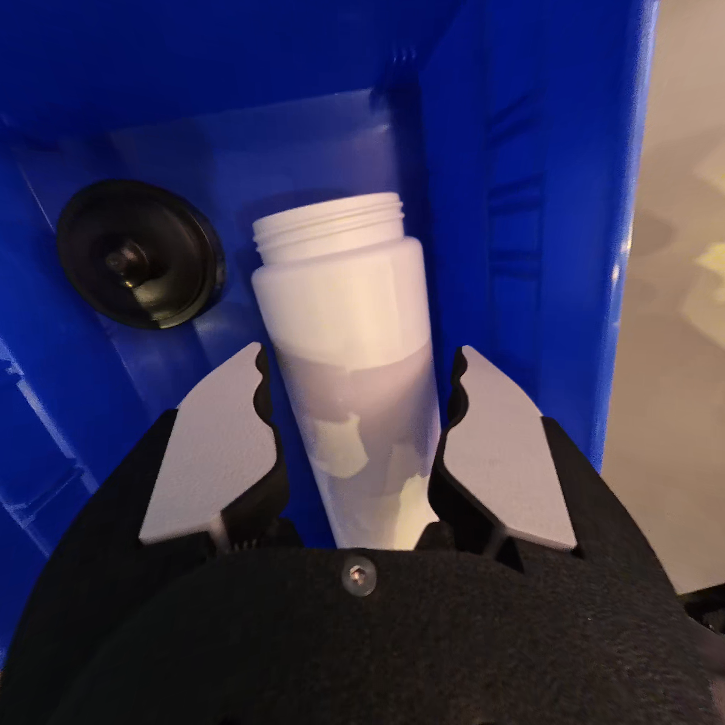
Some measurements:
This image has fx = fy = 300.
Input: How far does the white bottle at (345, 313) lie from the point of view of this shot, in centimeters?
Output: about 9.9 cm
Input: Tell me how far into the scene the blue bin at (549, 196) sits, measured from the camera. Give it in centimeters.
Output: about 9.7 cm
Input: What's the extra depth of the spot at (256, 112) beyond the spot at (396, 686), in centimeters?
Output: about 10.2 cm
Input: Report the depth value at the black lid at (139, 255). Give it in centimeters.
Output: about 12.4 cm
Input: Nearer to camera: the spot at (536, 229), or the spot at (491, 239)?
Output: the spot at (536, 229)
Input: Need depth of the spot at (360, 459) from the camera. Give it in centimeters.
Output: about 12.6 cm
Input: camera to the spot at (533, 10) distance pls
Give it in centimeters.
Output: about 8.5 cm
